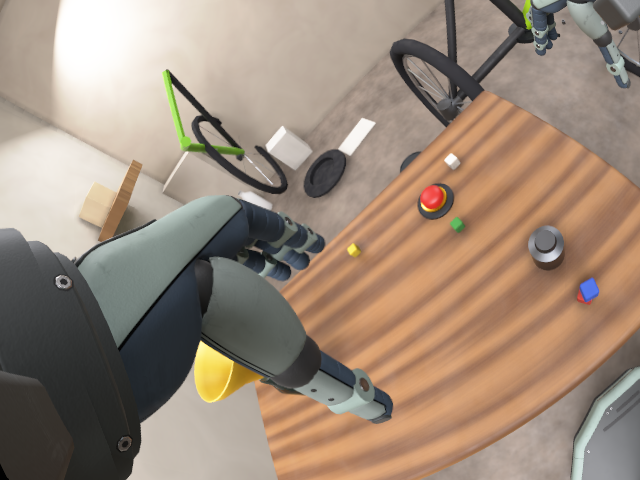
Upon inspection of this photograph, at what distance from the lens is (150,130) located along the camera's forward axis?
2.187 metres

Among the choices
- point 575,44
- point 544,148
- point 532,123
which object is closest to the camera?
point 544,148

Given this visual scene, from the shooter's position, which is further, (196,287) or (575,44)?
(575,44)

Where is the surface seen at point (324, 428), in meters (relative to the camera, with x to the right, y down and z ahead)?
(0.008, 0.323, 0.471)

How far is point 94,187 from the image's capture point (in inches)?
62.69

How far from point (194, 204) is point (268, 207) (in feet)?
8.265

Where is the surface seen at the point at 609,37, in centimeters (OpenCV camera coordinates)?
(22.4, -15.6, 13.0)

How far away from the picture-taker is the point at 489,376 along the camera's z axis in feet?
1.092

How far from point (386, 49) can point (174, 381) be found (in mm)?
2857

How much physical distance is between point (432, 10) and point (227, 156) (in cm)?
225.8

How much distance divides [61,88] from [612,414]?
3.447 metres

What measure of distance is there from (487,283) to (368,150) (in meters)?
1.740

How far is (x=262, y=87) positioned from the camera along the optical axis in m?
2.267

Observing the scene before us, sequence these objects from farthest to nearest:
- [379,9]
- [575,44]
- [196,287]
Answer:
1. [379,9]
2. [575,44]
3. [196,287]

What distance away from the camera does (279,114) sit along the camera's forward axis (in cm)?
246.4

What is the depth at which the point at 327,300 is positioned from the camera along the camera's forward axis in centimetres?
59.1

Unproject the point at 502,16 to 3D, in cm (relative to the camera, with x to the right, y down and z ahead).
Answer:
(127.7, -156.4, 153.9)

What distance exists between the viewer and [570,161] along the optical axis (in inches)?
13.58

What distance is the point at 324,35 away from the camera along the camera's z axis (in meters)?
2.109

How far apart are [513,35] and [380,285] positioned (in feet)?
3.917

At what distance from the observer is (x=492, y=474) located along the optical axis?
786mm

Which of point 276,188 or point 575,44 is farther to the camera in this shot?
point 276,188
